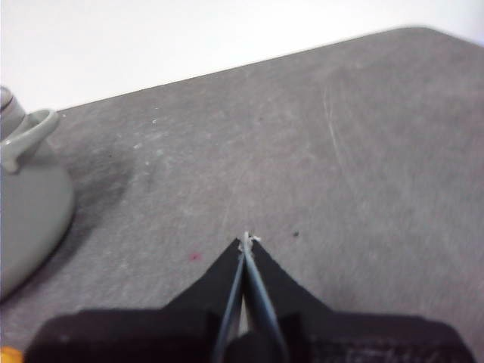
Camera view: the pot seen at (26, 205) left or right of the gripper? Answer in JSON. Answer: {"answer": "left"}
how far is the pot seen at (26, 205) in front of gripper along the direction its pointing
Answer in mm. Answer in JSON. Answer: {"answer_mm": 164}
